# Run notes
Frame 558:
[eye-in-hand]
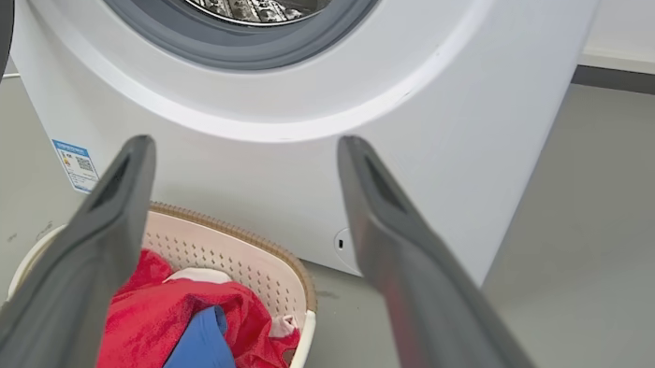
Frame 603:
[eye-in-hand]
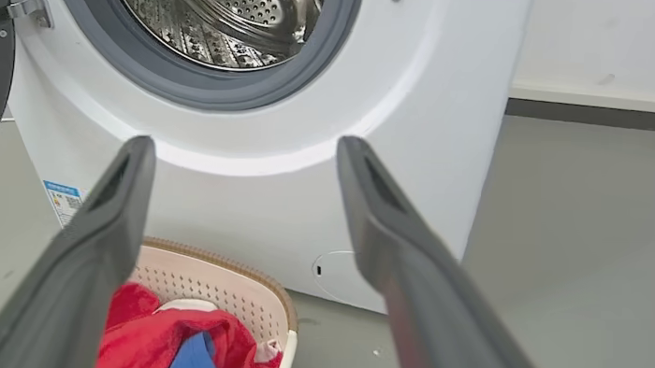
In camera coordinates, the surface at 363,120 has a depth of 47.8 centimeters.
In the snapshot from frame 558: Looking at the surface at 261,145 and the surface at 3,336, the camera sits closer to the surface at 3,336.
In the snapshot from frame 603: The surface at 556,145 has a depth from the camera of 100.8 centimeters.
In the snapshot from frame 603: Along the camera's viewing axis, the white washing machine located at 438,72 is 41.5 centimeters out.
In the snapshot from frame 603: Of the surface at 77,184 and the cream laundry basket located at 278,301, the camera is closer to the cream laundry basket located at 278,301.
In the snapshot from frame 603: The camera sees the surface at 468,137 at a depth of 45.4 centimeters.
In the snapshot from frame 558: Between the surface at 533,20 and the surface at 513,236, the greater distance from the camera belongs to the surface at 513,236.
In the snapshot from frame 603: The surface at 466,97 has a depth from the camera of 42.7 centimeters.
